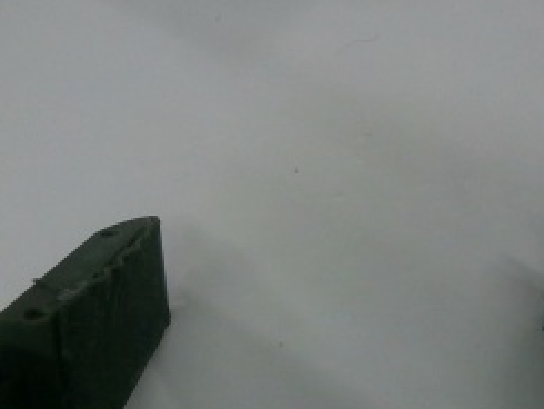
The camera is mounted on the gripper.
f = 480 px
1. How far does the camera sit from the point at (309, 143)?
126 millimeters
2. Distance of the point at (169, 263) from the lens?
114 millimeters
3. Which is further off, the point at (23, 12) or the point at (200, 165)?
the point at (23, 12)
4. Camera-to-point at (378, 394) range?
96 millimeters
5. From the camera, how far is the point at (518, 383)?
94 millimeters
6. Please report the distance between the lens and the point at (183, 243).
115 millimeters
